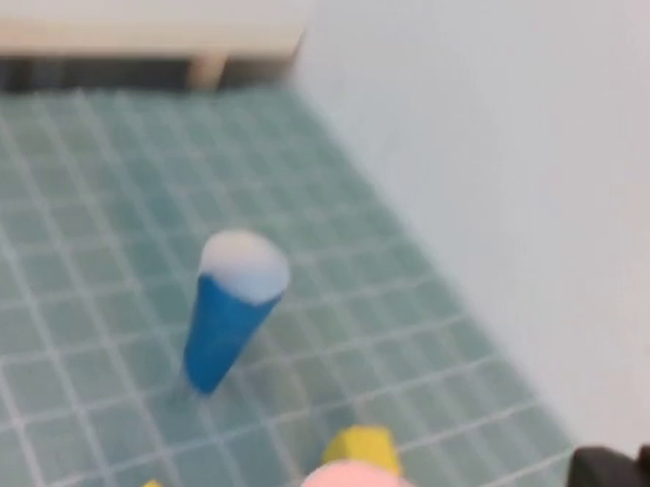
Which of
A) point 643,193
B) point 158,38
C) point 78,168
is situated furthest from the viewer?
point 158,38

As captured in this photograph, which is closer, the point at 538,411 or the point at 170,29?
the point at 538,411

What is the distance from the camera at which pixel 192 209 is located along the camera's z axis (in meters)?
0.77

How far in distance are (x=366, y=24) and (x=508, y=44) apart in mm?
175

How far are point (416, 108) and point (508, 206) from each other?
0.14 meters

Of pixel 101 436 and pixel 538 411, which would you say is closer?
pixel 101 436

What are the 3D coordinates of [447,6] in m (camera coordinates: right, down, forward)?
(0.106, -0.207, 0.790)

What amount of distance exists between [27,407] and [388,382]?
11.07 inches

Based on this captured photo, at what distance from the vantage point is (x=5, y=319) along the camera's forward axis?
0.61 meters

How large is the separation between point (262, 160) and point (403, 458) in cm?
34.0

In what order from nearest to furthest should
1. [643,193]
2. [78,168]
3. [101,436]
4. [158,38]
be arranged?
[101,436], [643,193], [78,168], [158,38]

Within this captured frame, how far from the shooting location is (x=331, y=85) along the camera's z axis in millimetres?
923

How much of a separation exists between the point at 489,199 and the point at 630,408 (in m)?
0.21

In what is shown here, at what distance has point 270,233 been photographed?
78.3 cm

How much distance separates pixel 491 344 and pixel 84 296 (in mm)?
354

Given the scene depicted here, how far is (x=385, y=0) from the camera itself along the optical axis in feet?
2.78

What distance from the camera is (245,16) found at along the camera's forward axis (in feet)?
2.99

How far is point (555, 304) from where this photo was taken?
0.74 metres

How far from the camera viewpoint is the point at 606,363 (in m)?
0.71

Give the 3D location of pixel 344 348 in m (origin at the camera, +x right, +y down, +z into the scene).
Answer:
(0.016, 0.085, 0.713)

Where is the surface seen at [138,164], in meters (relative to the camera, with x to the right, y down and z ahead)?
(-0.168, -0.071, 0.788)

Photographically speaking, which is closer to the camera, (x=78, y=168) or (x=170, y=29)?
(x=78, y=168)

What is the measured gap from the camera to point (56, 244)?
26.68 inches
